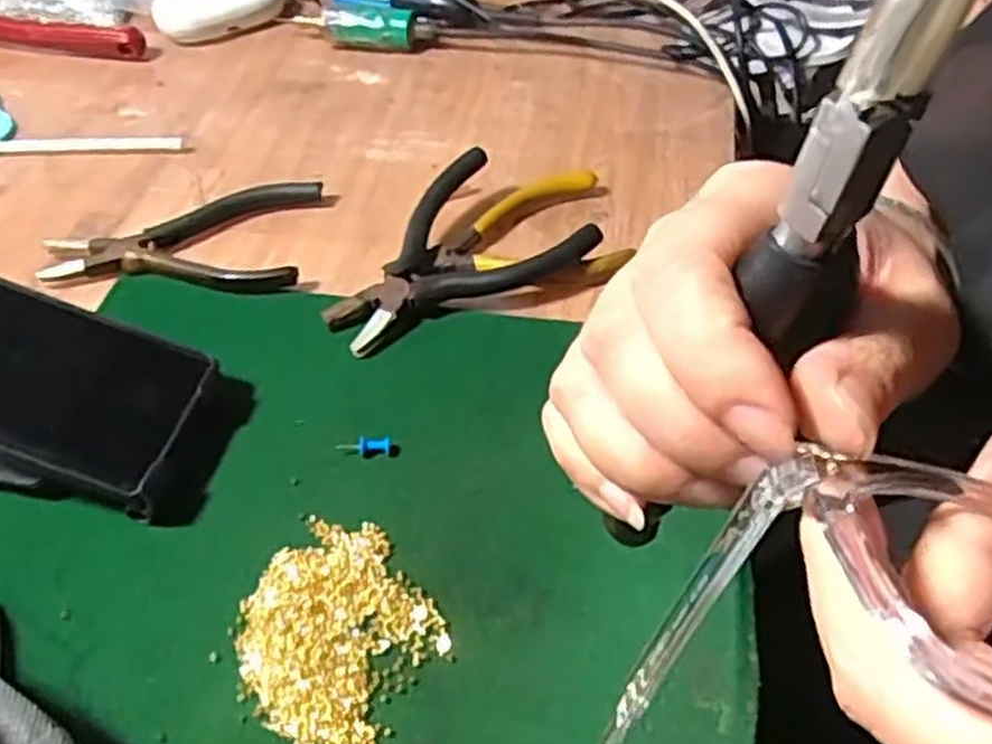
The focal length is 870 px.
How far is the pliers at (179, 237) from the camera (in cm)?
47.3
